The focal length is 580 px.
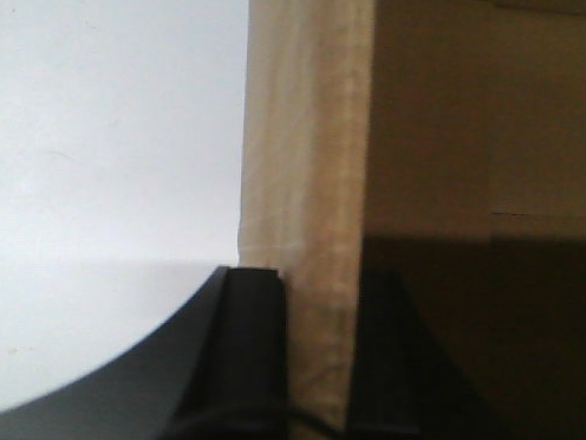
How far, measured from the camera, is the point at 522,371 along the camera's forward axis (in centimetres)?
34.8

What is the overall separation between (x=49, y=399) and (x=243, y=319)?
1.32 inches

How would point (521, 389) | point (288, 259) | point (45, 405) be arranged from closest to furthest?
point (45, 405), point (288, 259), point (521, 389)

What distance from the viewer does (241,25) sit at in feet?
1.327

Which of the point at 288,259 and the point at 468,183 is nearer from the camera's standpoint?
the point at 288,259

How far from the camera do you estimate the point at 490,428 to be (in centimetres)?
7.6

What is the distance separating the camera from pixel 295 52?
0.117 m

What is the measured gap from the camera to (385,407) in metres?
0.079

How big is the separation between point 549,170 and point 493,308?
9.7 cm

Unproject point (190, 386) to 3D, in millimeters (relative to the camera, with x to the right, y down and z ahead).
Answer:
(-13, 21, 75)

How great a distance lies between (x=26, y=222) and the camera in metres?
0.374

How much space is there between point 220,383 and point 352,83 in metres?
0.047

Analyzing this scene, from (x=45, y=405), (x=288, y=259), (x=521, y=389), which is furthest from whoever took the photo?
(x=521, y=389)

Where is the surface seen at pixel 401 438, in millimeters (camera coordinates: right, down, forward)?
(13, 27, 74)

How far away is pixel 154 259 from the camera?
1.266 feet

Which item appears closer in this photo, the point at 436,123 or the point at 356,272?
the point at 356,272

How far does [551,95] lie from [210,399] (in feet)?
1.192

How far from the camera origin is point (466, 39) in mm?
368

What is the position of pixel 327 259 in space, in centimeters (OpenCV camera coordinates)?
(0.5, 0.6, 8.8)

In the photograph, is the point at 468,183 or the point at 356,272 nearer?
the point at 356,272

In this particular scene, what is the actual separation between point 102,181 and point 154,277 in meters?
0.072

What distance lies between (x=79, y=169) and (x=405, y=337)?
1.095 ft

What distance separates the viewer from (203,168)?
0.396m
